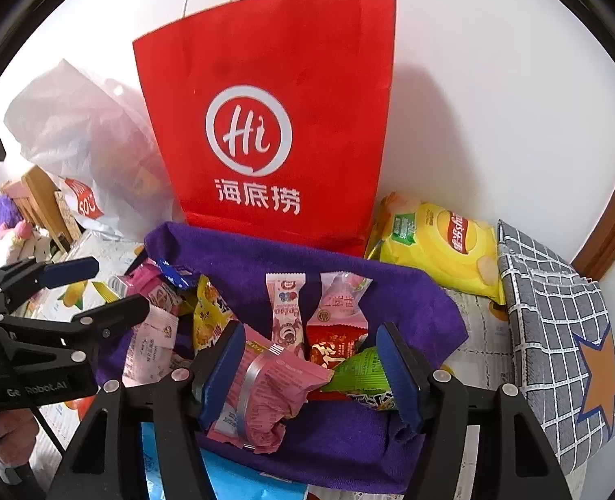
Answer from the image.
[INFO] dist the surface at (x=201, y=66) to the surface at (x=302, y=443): 12.5 in
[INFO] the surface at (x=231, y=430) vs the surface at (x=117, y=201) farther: The surface at (x=117, y=201)
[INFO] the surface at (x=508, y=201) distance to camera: 10.7 in
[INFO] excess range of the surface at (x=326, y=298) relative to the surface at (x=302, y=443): 3.2 in
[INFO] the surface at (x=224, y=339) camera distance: 3.7 in
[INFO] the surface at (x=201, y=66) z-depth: 5.9 in
